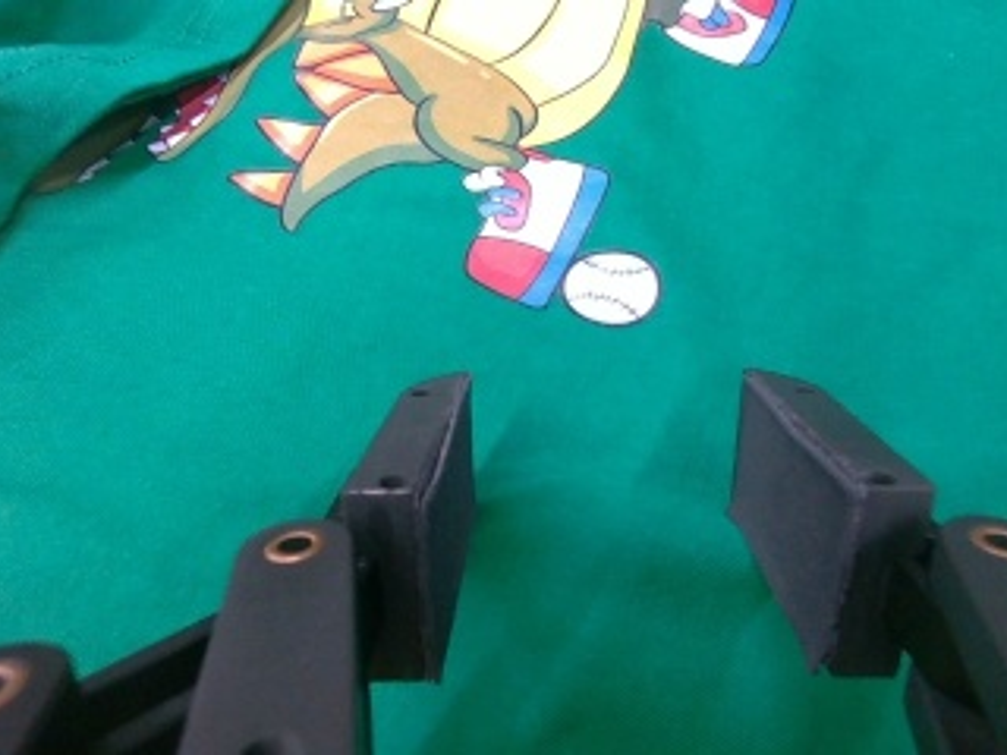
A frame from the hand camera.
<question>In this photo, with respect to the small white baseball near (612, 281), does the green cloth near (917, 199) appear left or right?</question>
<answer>right</answer>
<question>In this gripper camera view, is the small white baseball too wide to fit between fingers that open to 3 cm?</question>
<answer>no</answer>
